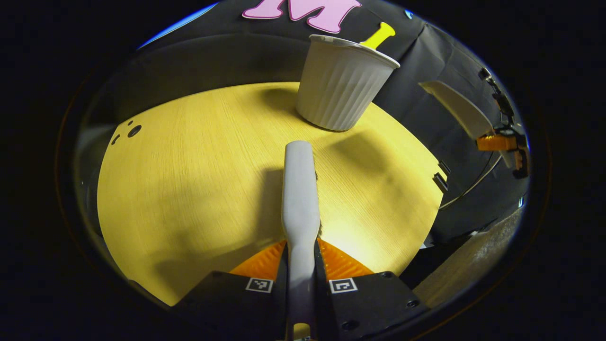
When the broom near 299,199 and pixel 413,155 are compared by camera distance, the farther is pixel 413,155.
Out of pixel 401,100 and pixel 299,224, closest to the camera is pixel 299,224.
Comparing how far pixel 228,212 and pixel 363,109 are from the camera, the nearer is pixel 228,212.
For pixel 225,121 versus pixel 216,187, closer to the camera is pixel 216,187.
